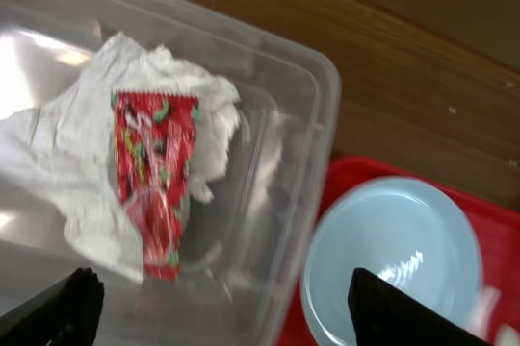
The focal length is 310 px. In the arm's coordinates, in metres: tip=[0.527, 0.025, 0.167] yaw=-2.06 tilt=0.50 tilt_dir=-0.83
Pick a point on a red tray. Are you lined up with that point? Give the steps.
Red tray: pixel (502, 227)
Spot straight below the gripper: (190, 220)
Gap right in the image ≈ 0.322 m
Gap up in the image ≈ -0.018 m
Image right, in the arm's axes = (cos(yaw), sin(yaw)) = (cos(-2.06), sin(-2.06)) = (-0.470, -0.883)
Image up, in the arm's axes = (-sin(yaw), cos(yaw)) = (0.883, -0.470)
Move = gap right * image right + gap up * image up = 0.322 * (-0.470, -0.883) + (-0.018) * (0.883, -0.470) = (-0.167, -0.276) m
New position = tip + move = (0.527, 0.025) + (-0.167, -0.276) = (0.360, -0.251) m
Distance to move = sqrt((-0.167)^2 + (-0.276)^2) = 0.323 m
Lined up (within 0.02 m)? 0.323 >= 0.02, so no
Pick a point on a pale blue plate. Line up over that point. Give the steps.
Pale blue plate: pixel (395, 231)
Spot straight below the gripper: (190, 220)
Gap right in the image ≈ 0.194 m
Gap up in the image ≈ -0.018 m
Image right, in the arm's axes = (cos(yaw), sin(yaw)) = (cos(-2.06), sin(-2.06)) = (-0.470, -0.883)
Image up, in the arm's axes = (-sin(yaw), cos(yaw)) = (0.883, -0.470)
Move = gap right * image right + gap up * image up = 0.194 * (-0.470, -0.883) + (-0.018) * (0.883, -0.470) = (-0.107, -0.163) m
New position = tip + move = (0.527, 0.025) + (-0.107, -0.163) = (0.420, -0.138) m
Distance to move = sqrt((-0.107)^2 + (-0.163)^2) = 0.195 m
Lined up already (within 0.02 m)? 0.195 >= 0.02, so no
